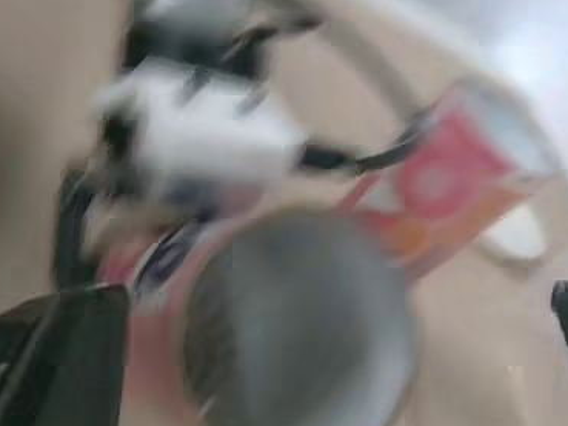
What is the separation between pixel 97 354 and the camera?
3.21 inches

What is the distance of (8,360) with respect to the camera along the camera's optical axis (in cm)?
6.6

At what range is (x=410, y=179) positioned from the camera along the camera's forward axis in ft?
1.070

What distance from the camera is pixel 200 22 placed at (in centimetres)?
23.5

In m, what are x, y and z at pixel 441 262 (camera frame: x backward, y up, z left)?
(-0.339, -0.028, -0.088)

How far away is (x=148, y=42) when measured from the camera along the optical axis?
0.227 meters

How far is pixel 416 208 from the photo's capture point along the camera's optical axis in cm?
32.3

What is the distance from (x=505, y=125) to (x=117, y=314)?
272 mm

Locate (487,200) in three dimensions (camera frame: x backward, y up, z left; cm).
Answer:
(-30.6, 0.6, -10.3)

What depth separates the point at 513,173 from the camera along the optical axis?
0.971 ft

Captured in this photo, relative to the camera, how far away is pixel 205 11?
9.28 inches

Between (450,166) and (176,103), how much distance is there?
0.162 metres

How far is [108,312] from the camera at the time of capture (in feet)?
0.284

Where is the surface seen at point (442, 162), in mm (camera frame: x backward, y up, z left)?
(-312, 26, -82)
